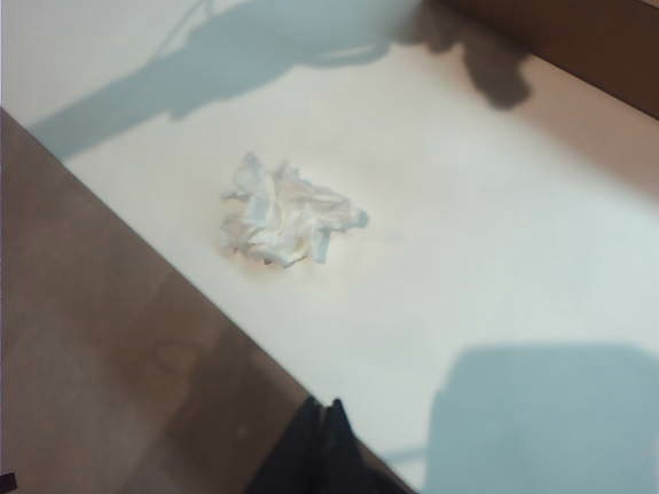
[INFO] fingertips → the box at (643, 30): 16.9 centimetres
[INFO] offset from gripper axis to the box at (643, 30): 10.0 centimetres to the right and 4.2 centimetres up
